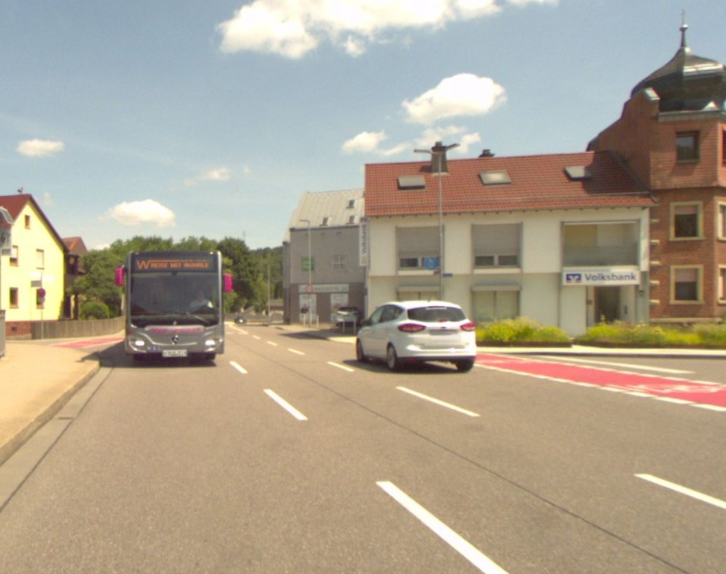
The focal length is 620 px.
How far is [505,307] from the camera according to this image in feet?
110

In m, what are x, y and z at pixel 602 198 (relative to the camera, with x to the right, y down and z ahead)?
(10.08, -3.89, 32.63)

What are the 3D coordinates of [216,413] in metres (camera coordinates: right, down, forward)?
(-2.25, 1.94, 9.26)

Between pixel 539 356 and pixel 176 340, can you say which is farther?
pixel 539 356

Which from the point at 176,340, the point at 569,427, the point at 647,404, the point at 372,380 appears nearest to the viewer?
the point at 569,427

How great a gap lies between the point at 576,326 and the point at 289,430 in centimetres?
2667

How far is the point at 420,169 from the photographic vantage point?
119 ft

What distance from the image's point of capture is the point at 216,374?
14.4m

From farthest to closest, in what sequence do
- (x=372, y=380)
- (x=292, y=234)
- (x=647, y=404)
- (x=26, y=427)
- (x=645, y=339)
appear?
1. (x=292, y=234)
2. (x=645, y=339)
3. (x=372, y=380)
4. (x=647, y=404)
5. (x=26, y=427)

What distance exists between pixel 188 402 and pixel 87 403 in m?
1.79

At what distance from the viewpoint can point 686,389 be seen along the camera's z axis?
13.3 metres

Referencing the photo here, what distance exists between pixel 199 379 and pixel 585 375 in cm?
857

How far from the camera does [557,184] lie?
112ft

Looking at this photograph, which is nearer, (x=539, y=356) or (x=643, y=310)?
(x=539, y=356)

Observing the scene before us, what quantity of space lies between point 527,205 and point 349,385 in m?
21.4

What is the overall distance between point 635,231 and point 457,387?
2315 centimetres

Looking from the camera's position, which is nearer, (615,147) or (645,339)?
(645,339)

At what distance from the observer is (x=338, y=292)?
181 ft

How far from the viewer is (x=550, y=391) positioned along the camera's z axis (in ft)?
42.1

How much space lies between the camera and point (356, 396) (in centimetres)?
1145

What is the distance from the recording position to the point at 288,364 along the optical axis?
56.9ft

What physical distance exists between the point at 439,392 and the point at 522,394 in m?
1.35

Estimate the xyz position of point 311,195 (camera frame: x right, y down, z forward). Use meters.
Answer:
(-5.35, -8.56, 59.94)
